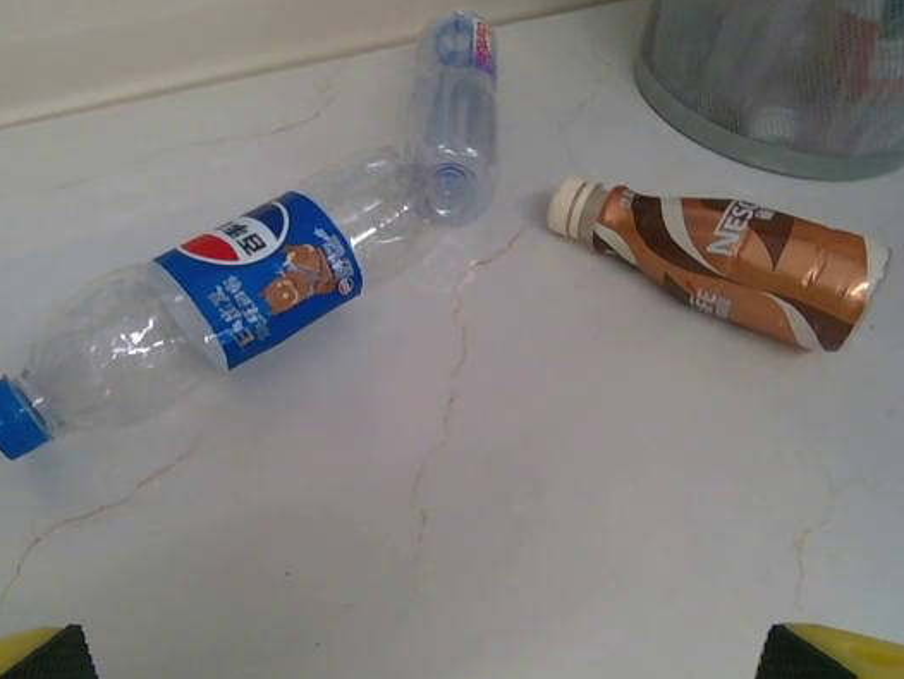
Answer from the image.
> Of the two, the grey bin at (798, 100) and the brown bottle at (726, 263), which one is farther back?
The grey bin.
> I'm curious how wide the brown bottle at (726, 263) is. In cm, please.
Approx. 5.5 centimetres.
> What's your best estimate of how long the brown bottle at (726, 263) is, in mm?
Approx. 165 millimetres.
